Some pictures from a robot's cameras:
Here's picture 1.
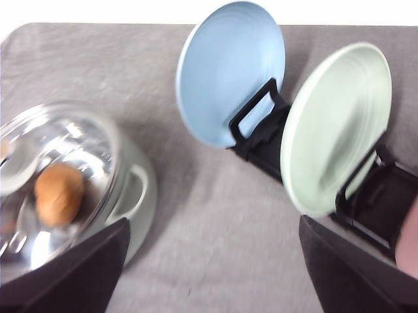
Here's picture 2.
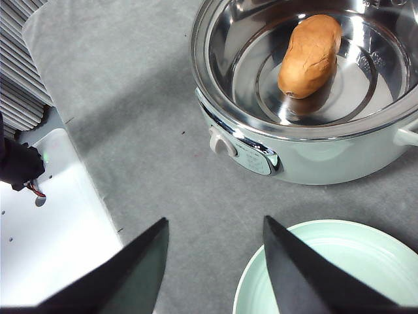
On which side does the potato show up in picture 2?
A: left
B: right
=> B: right
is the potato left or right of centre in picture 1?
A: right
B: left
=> B: left
